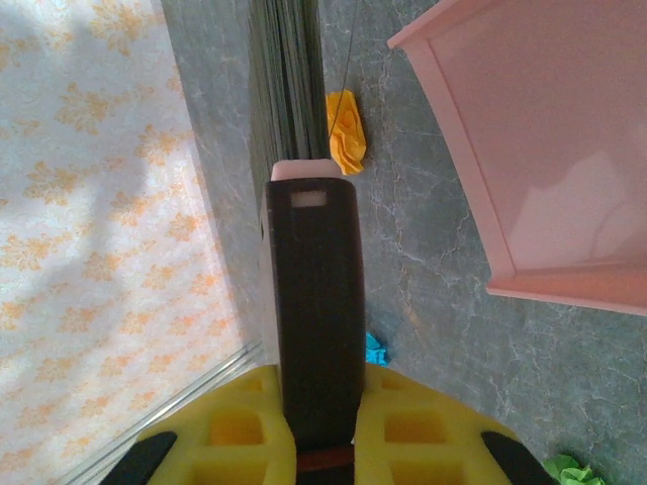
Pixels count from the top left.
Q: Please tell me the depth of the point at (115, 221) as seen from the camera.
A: 52.1 centimetres.
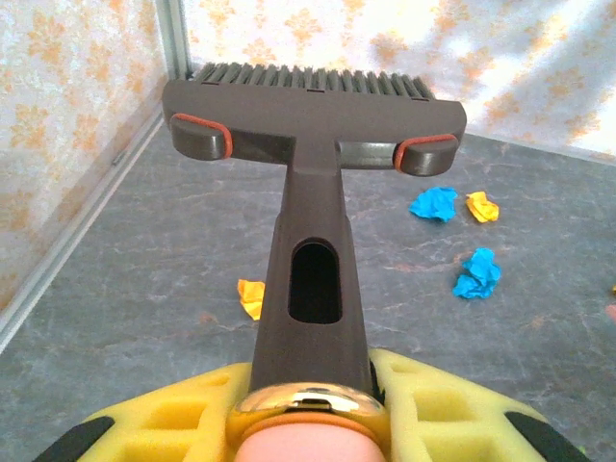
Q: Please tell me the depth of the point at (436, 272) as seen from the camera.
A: 46.6 centimetres.
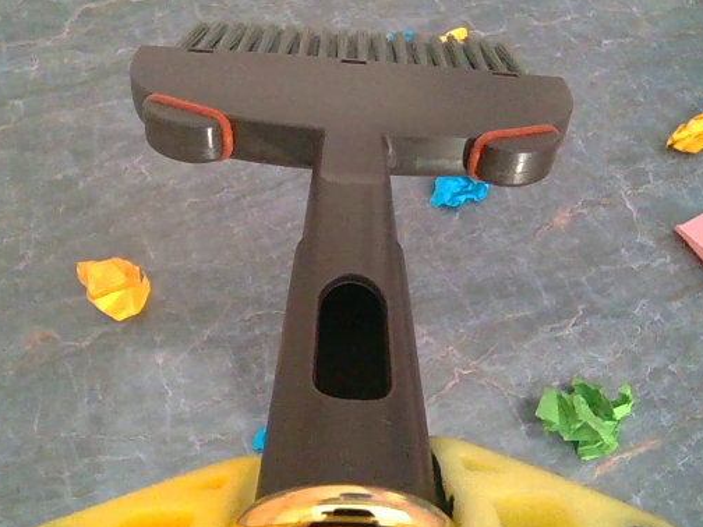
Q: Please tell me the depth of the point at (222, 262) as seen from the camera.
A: 38.0 centimetres.
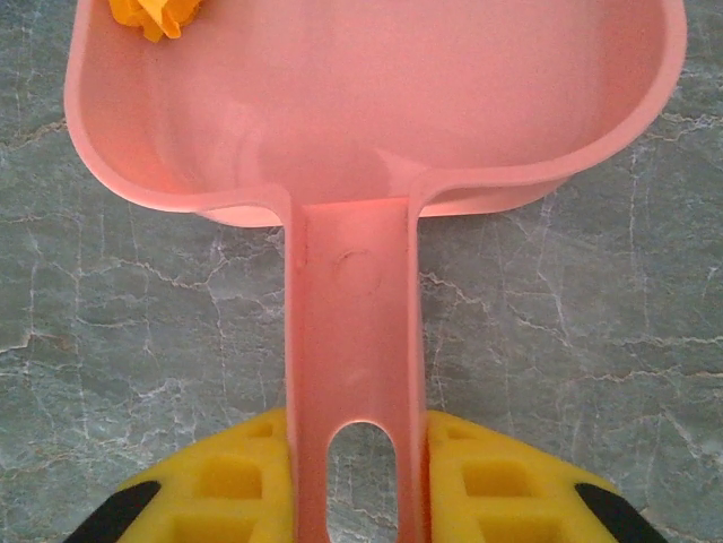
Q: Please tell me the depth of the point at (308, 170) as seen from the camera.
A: 12.8 centimetres.
